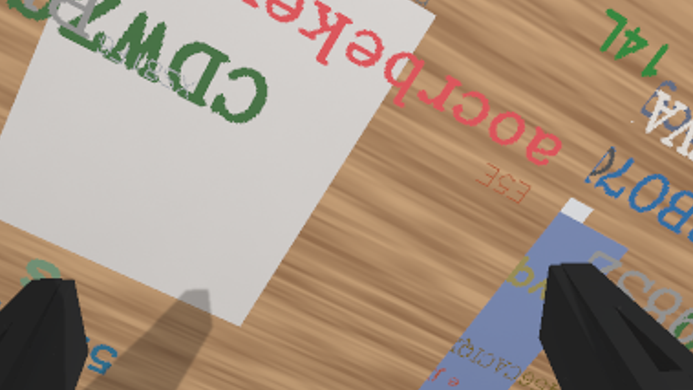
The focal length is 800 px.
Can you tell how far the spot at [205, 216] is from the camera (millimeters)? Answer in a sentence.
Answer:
It's roughly 224 millimeters from the lens.
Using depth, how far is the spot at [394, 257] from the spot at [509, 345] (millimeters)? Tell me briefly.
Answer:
approx 49 millimeters
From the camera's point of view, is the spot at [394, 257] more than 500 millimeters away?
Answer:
no
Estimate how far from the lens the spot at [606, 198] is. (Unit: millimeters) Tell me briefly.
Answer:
Around 228 millimeters.
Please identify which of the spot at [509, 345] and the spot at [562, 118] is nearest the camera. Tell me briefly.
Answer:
The spot at [562, 118], by the look of it.
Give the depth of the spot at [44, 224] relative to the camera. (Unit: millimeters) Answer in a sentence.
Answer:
I'd say 223 millimeters.
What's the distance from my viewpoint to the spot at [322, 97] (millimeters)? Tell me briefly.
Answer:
Approximately 211 millimeters.
